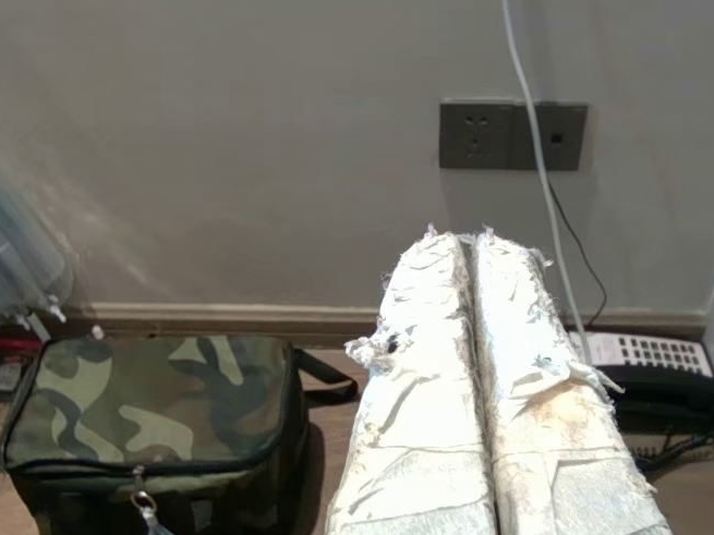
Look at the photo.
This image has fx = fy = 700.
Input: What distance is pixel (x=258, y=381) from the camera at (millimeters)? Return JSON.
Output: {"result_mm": 832}
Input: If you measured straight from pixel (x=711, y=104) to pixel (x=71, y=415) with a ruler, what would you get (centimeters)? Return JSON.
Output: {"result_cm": 82.9}
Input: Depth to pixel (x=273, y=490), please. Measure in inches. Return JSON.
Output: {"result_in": 31.0}
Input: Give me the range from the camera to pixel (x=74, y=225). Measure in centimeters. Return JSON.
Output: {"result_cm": 102.0}
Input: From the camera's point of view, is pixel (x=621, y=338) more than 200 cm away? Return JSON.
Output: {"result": false}
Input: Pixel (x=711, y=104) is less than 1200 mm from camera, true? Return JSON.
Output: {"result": true}
